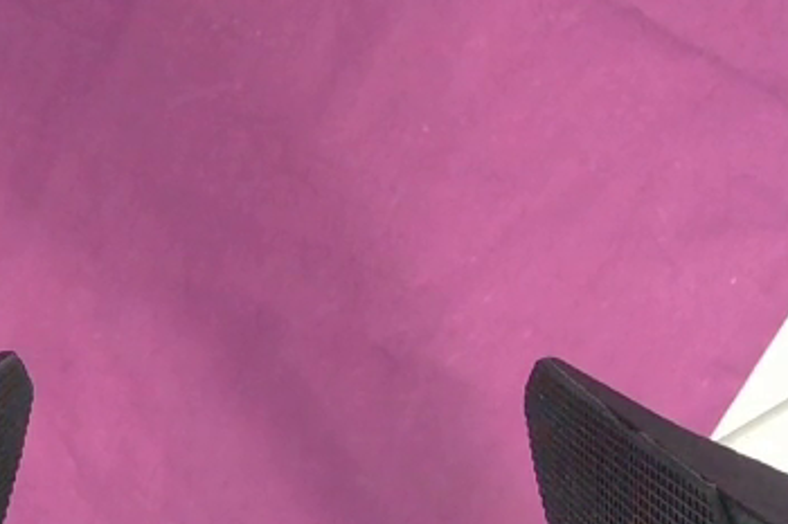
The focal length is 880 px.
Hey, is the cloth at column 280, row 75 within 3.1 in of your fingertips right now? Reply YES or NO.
NO.
